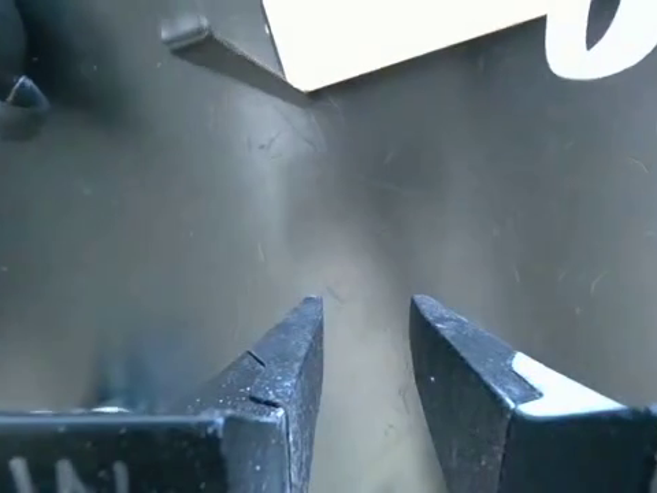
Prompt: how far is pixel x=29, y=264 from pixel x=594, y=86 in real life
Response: Roughly 0.37 meters.

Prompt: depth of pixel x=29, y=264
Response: Roughly 0.30 meters.

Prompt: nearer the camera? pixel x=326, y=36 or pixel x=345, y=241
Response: Pixel x=326, y=36.

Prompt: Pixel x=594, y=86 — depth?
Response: Roughly 0.25 meters.

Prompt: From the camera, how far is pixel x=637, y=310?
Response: Roughly 0.28 meters.

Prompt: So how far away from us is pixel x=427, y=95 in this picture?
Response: Roughly 0.26 meters.

